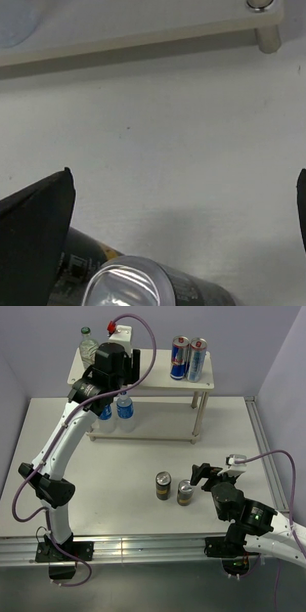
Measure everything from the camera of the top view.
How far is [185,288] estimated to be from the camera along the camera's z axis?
0.23m

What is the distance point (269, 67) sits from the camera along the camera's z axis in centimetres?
41.5

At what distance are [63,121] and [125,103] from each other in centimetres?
8.0

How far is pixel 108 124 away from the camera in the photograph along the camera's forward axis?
46.5cm

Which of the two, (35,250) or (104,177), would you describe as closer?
(35,250)

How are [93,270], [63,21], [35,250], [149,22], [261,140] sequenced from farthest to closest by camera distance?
[63,21] > [149,22] > [261,140] > [93,270] > [35,250]

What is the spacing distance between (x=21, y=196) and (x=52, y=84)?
42.9cm

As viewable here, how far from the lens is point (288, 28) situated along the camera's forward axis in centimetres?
42.8

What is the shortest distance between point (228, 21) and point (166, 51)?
0.12m

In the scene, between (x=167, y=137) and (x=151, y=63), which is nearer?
(x=167, y=137)

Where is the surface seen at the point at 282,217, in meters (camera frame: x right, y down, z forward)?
(0.113, 0.056, 0.343)

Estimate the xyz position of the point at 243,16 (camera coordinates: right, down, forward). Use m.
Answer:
(0.086, -0.131, 0.373)

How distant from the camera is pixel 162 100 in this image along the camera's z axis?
17.71 inches

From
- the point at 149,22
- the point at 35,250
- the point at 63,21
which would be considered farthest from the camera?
the point at 63,21

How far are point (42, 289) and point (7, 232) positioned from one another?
31 millimetres

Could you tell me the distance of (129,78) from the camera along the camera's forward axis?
484 mm

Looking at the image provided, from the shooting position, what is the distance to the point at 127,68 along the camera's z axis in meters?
0.49

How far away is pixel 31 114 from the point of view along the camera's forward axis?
20.42 inches

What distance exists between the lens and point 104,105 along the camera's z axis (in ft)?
1.57

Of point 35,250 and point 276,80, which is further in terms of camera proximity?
point 276,80

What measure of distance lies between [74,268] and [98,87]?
0.27 metres

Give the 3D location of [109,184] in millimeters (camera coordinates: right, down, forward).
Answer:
(-45, 32, 428)

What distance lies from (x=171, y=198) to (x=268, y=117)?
0.411 ft
